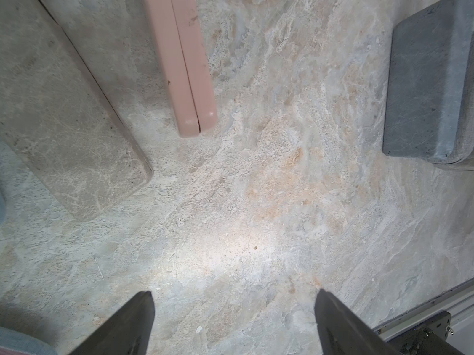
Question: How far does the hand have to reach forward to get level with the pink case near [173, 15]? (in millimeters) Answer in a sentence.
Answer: The approach-axis offset between the TCP and the pink case near [173, 15] is 88 mm.

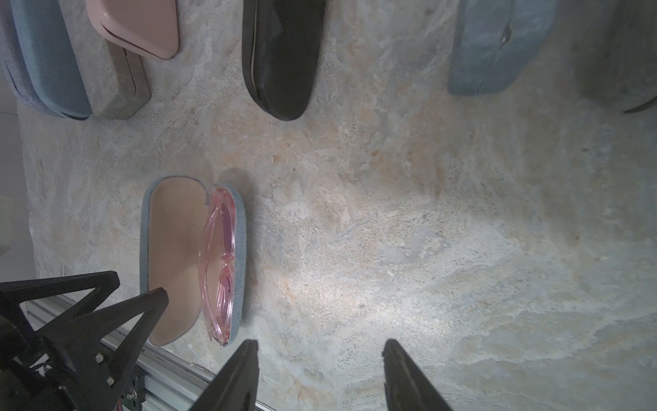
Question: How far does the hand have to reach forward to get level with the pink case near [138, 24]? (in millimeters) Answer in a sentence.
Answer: The approach-axis offset between the TCP and the pink case near [138, 24] is 220 mm.

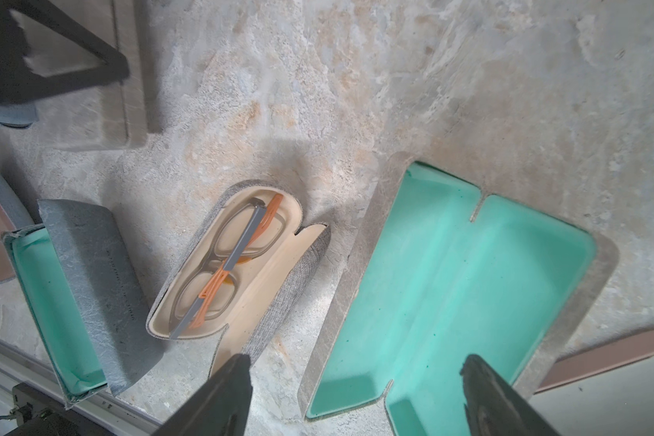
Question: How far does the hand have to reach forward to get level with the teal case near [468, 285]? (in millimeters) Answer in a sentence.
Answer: The approach-axis offset between the TCP and the teal case near [468, 285] is 67 mm.

